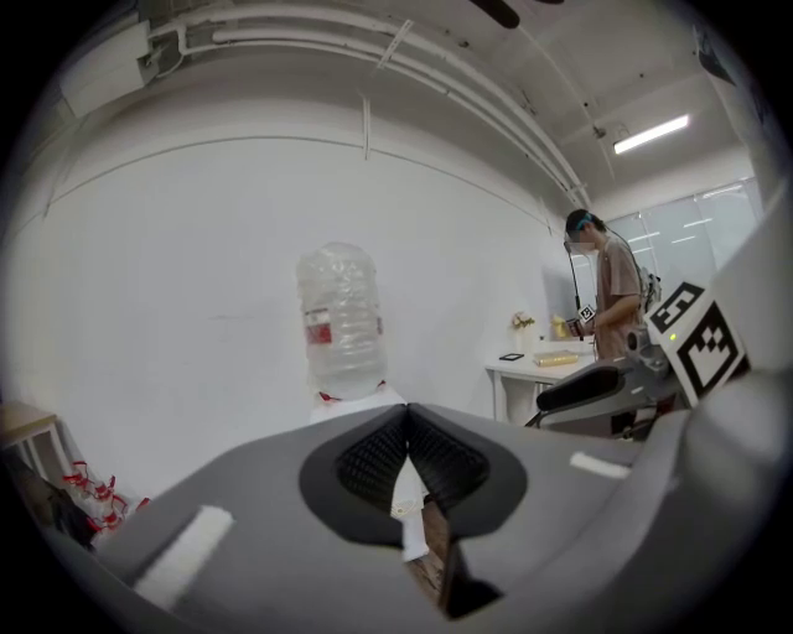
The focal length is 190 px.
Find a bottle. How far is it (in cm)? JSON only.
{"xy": [338, 320], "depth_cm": 51.4}
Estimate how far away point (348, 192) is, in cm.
81.5
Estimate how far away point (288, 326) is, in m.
0.665
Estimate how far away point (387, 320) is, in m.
0.845
